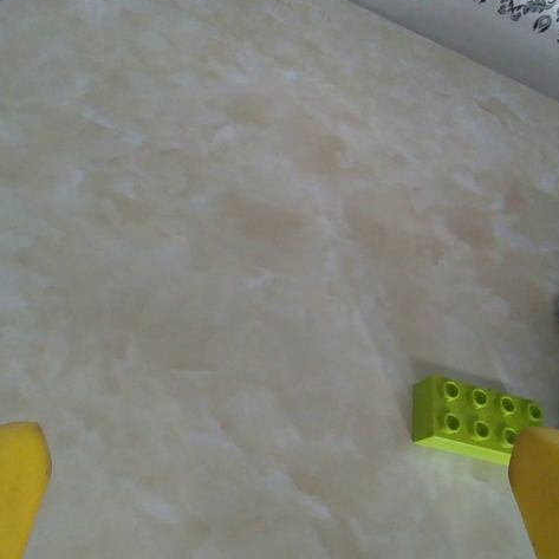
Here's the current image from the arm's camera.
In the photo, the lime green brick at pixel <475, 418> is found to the right of the gripper.
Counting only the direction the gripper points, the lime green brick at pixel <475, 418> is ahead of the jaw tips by 10.7 cm.
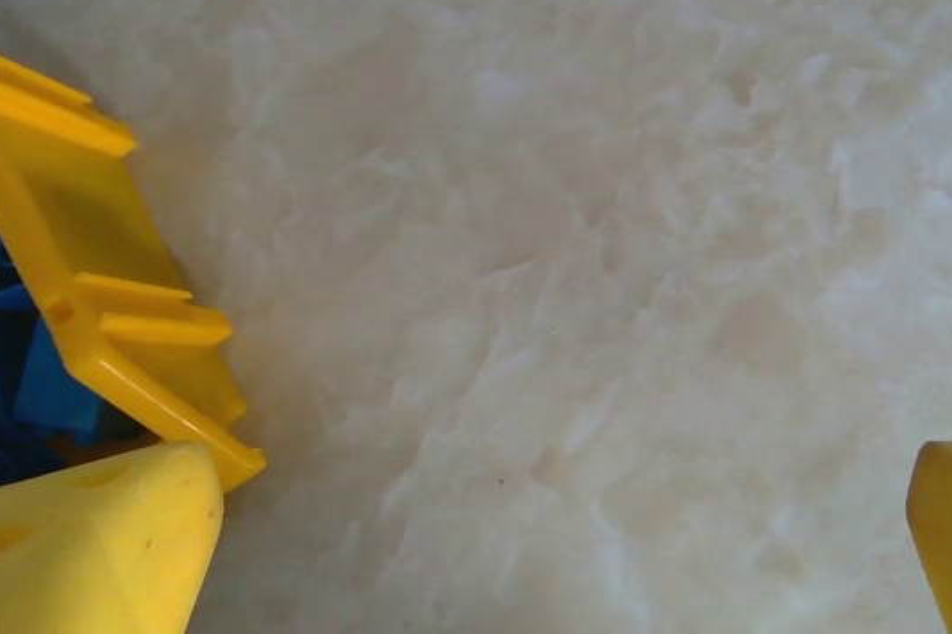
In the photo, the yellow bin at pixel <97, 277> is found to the left of the gripper.
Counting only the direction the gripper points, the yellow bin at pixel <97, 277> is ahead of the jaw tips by 10.3 cm.
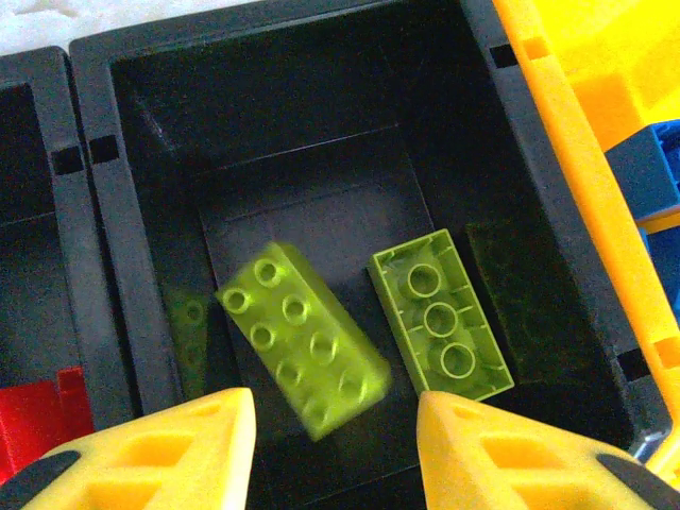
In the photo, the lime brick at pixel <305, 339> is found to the left of the gripper.
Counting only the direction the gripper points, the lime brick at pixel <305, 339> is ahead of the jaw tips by 4.7 cm.
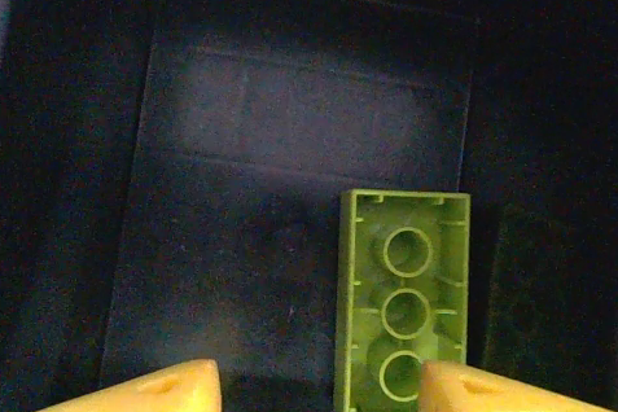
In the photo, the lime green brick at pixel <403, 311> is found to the right of the gripper.
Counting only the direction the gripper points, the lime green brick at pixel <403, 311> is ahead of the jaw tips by 3.9 cm.
